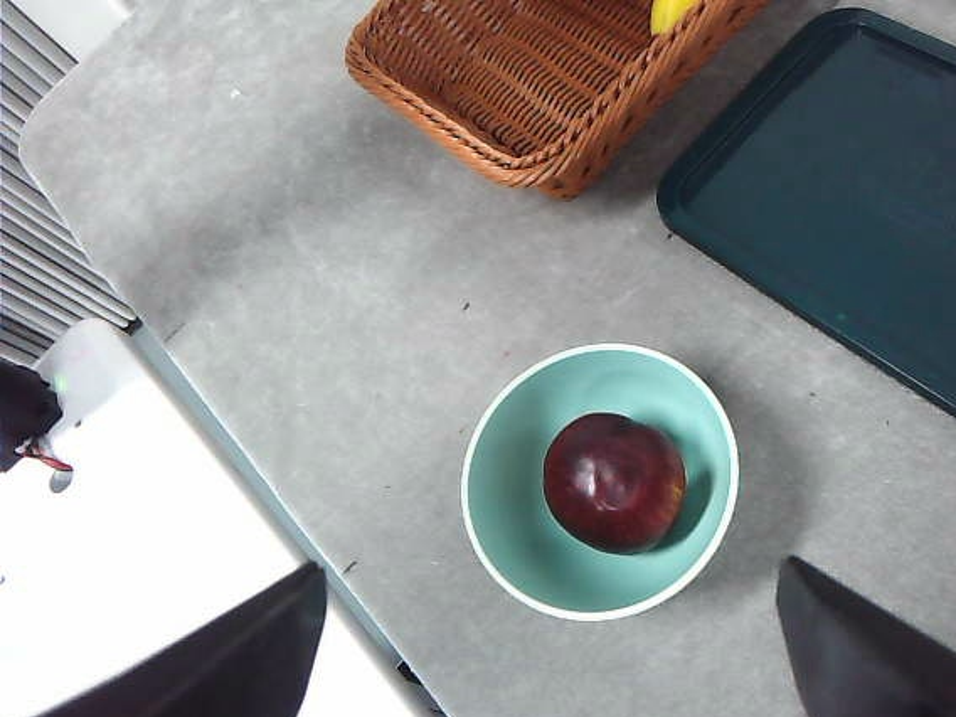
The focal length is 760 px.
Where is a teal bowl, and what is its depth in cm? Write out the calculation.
Pixel: (566, 579)
Edge pixels: (499, 583), (701, 380)
Span in pixels = √((701 − 499)² + (583 − 380)²) = 286 px
Real span ≈ 12.0 cm
Depth = focal length × real span / span in pixels = 760 × 12.0 / 286 = 31.9 cm
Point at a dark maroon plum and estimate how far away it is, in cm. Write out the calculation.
Pixel: (611, 470)
Edge pixels: (546, 457), (678, 508)
Span in pixels = √((678 − 546)² + (508 − 457)²) = 142 px
Real span ≈ 6.1 cm
Depth = focal length × real span / span in pixels = 760 × 6.1 / 142 = 32.6 cm
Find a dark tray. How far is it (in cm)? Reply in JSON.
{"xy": [884, 180], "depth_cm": 38.2}
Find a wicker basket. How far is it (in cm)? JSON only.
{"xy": [532, 88], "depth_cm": 47.5}
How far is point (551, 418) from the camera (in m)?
0.371
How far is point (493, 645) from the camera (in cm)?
36.2
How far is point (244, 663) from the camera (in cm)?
9.5
